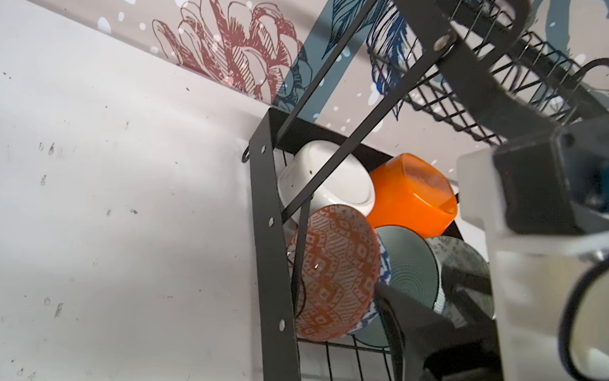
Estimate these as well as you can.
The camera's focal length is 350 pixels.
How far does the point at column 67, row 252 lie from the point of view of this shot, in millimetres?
256 millimetres.

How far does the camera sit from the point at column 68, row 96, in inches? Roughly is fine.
14 inches.

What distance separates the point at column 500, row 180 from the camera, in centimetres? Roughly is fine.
13 centimetres.

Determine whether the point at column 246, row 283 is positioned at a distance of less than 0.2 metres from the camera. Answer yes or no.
No.

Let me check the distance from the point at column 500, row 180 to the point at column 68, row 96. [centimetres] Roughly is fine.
40 centimetres.

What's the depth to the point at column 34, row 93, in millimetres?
323 millimetres.

